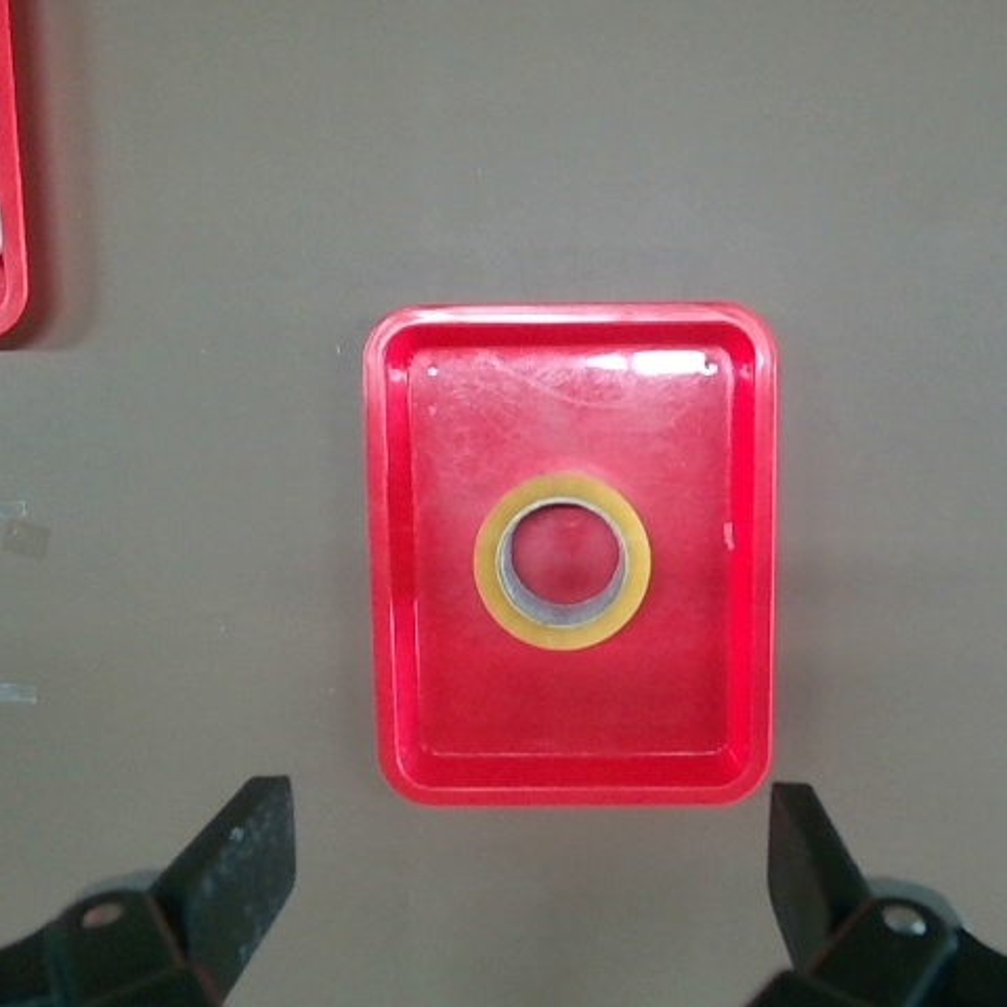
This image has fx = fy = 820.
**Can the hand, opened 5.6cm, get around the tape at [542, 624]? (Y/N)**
N

